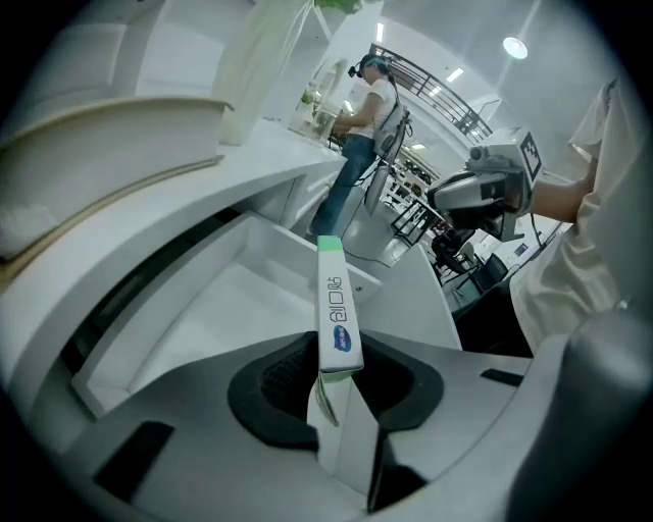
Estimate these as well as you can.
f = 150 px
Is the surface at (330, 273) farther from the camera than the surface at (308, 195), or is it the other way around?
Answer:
the surface at (308, 195)
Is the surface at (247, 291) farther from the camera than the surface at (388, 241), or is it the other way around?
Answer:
the surface at (388, 241)
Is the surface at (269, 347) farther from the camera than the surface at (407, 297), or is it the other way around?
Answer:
the surface at (407, 297)
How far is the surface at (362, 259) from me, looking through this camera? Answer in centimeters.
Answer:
168.9 centimetres
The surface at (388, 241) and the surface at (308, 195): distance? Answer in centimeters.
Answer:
232.7 centimetres
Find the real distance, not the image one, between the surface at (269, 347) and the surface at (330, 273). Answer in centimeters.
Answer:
6.1 centimetres
